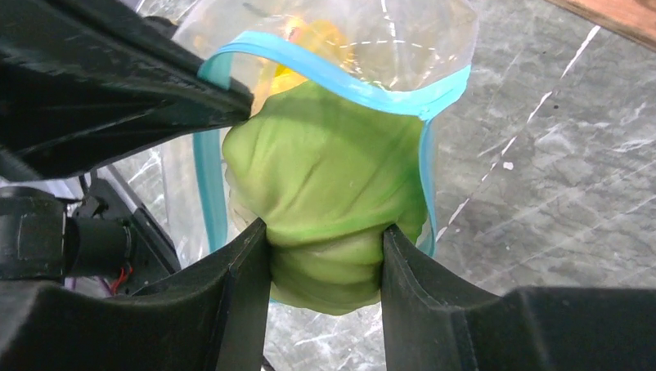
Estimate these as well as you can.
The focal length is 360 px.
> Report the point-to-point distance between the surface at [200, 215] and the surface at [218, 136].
23.4 cm
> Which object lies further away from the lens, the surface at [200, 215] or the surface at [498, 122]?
the surface at [200, 215]
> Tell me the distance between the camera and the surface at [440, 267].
9.1 cm
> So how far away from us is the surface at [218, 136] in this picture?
16.9 cm
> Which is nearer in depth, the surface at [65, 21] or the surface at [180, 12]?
the surface at [65, 21]
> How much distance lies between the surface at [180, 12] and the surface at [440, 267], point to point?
48.8 cm
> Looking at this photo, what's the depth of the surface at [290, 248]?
12.3 cm
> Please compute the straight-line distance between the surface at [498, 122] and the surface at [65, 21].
26.4 cm
